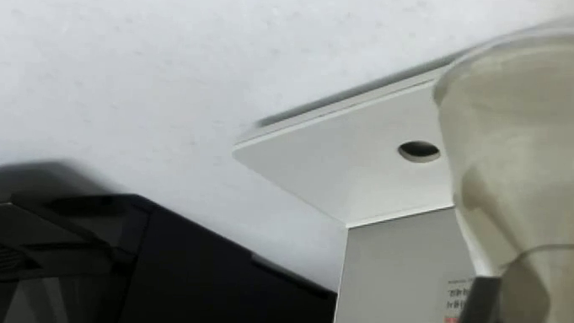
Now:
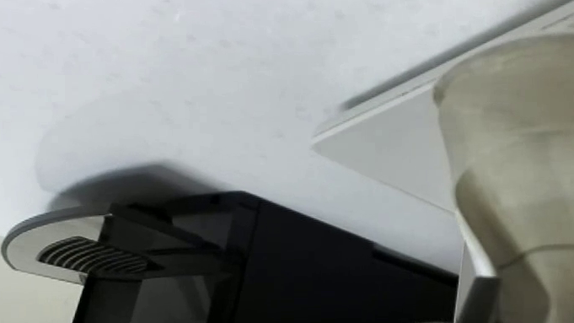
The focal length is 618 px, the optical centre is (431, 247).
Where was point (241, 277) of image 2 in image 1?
[131, 273]
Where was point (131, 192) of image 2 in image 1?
[16, 188]
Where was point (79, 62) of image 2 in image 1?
[18, 60]
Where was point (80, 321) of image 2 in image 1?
out of view
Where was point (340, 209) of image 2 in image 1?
[229, 217]
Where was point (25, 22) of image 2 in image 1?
out of view
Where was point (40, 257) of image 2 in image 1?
out of view
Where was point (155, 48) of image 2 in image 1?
[101, 57]
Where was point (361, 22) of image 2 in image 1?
[291, 58]
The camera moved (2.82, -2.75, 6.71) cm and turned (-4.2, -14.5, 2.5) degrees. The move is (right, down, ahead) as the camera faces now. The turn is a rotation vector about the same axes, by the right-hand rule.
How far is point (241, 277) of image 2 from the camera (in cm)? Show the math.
Match in image 1: (131, 273)
Lens distortion: small
Without the rotation = (131, 273) rotated by (4.2, 14.5, -2.5) degrees = (307, 236)
Parallax in x = 307 - 241 = 66 px
Pixels from centre = 307 - 431 = -124 px
Depth = (focal length × move right - pixels from centre × move ahead) / parallax = (618 × 2.82 - (-124) × 6.71) / 66 = (1742.76 - (-832.04)) / 66 = 2574.8 / 66 = 39.0 cm
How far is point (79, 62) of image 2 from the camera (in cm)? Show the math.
Match in image 1: (18, 60)
Lens distortion: small
Without the rotation = (18, 60) rotated by (4.2, 14.5, -2.5) degrees = (201, 49)
Parallax in x = 201 - 79 = 122 px
Pixels from centre = 201 - 431 = -230 px
Depth = (focal length × move right - pixels from centre × move ahead) / parallax = (618 × 2.82 - (-230) × 6.71) / 122 = (1742.76 - (-1543.3)) / 122 = 3286.06 / 122 = 26.9 cm
